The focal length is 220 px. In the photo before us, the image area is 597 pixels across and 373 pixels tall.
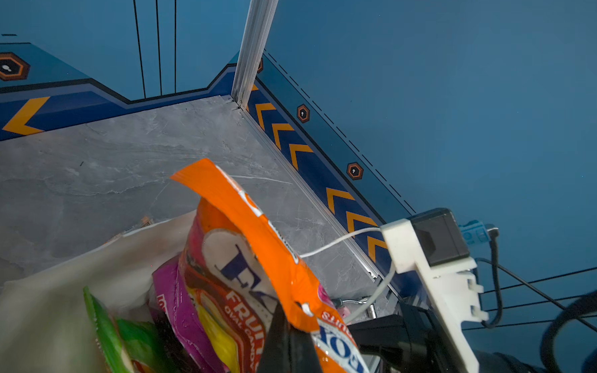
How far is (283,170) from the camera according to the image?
0.615 meters

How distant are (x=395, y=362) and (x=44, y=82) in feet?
2.005

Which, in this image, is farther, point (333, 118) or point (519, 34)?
point (333, 118)

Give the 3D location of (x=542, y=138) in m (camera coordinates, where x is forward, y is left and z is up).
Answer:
(0.342, -0.354, 0.065)

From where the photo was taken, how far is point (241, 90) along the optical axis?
691 millimetres

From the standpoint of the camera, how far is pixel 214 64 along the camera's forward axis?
1.927 ft

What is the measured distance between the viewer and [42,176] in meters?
0.362

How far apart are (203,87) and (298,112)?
27.4 cm

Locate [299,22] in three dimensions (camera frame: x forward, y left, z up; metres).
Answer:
(0.511, 0.000, 0.349)

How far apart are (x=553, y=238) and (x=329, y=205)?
428 mm

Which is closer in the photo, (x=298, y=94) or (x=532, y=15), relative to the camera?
(x=532, y=15)

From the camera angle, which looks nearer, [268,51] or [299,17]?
[299,17]

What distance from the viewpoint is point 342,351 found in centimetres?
7.5

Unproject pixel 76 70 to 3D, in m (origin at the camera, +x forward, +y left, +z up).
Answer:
(0.387, 0.401, 0.195)

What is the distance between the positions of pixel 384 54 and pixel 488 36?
0.485ft

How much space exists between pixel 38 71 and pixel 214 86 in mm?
356

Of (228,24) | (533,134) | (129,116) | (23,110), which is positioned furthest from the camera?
(228,24)

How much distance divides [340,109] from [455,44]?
8.91 inches

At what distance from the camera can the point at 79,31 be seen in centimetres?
35.4

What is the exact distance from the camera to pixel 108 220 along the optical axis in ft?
1.225

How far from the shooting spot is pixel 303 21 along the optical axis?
1.651 ft

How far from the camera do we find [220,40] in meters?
0.549

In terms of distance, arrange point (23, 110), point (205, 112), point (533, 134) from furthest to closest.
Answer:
point (205, 112), point (23, 110), point (533, 134)
